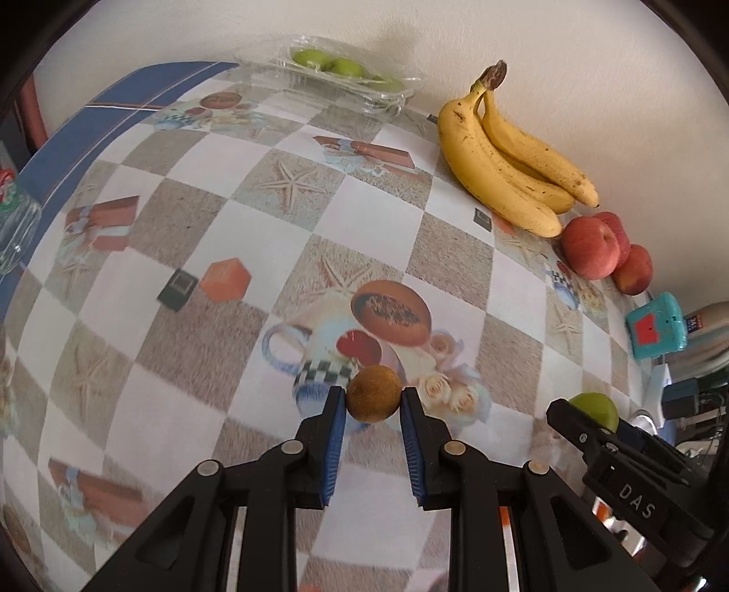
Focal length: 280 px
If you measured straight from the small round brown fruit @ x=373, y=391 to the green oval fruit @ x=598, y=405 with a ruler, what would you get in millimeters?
155
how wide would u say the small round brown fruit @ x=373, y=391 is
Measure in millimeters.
22
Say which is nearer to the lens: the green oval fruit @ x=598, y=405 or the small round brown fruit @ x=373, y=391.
small round brown fruit
